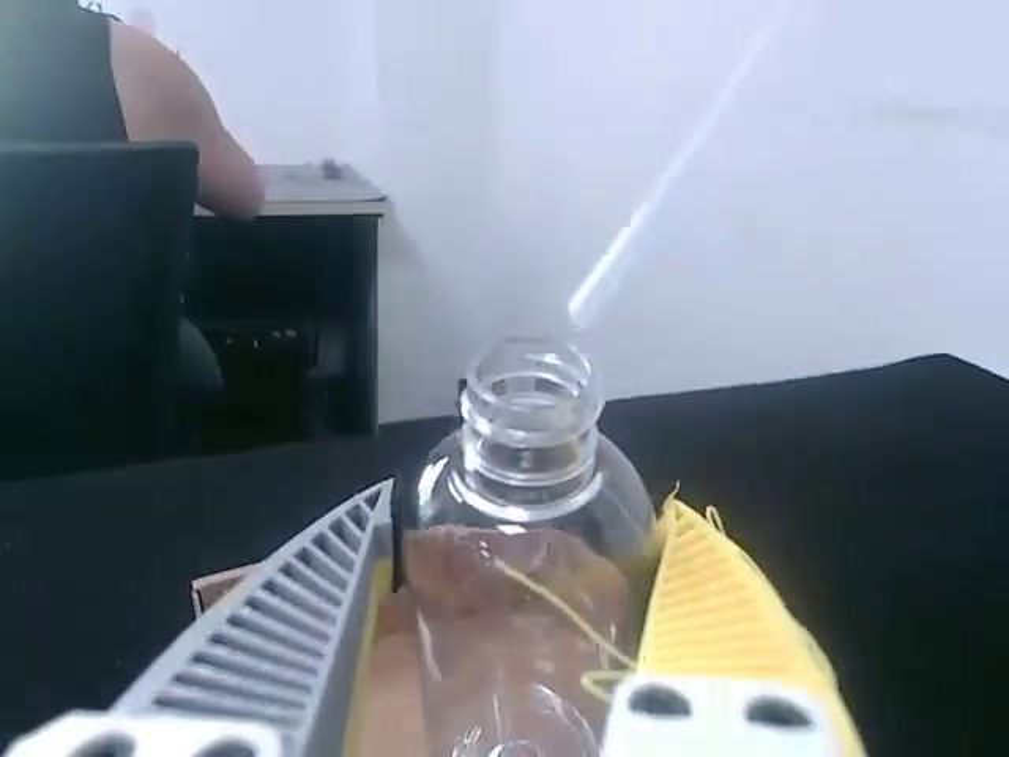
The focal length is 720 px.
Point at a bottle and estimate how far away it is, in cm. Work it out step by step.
Location: (530, 513)
Endpoints: (404, 548), (640, 548)
Apparent size = 640 - 404 = 236 px
Actual size ~ 3.9 cm
Distance = focal length * actual size / apparent size = 720 * 3.9 / 236 = 11.9 cm
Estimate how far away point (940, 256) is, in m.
0.739
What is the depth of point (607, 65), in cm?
119.4
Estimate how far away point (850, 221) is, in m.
0.831
